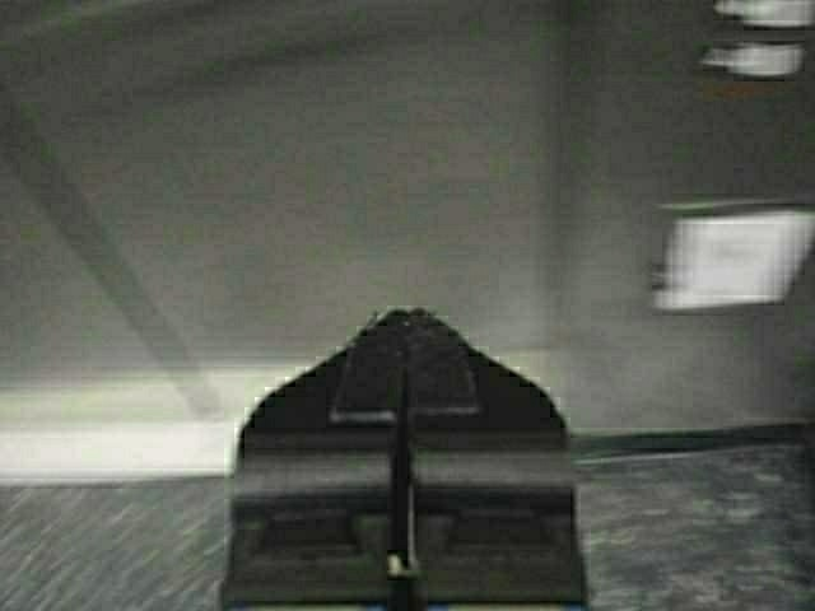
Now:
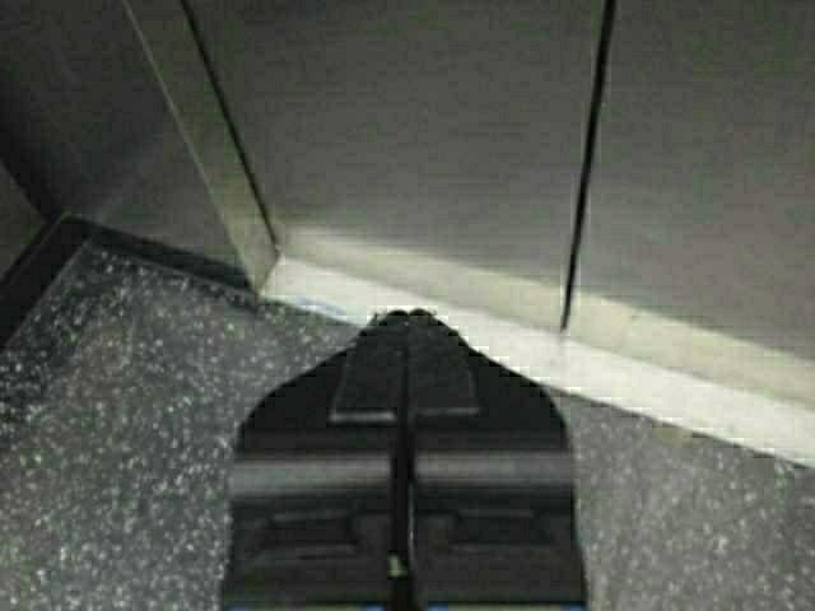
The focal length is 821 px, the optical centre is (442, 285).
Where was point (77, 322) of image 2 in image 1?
out of view
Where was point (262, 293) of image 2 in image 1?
out of view
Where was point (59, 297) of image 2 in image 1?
out of view
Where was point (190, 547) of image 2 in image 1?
out of view
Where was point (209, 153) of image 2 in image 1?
out of view
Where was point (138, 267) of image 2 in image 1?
out of view
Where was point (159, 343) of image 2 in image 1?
out of view
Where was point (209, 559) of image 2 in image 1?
out of view
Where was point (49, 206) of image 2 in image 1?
out of view
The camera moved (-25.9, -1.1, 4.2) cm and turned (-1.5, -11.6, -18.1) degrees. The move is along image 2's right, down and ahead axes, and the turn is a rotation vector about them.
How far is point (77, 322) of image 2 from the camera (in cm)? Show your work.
In image 1: out of view, so can't triangulate
Depth ≈ 104.7 cm
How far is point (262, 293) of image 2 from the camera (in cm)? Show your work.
In image 1: out of view, so can't triangulate
Depth ≈ 103.5 cm
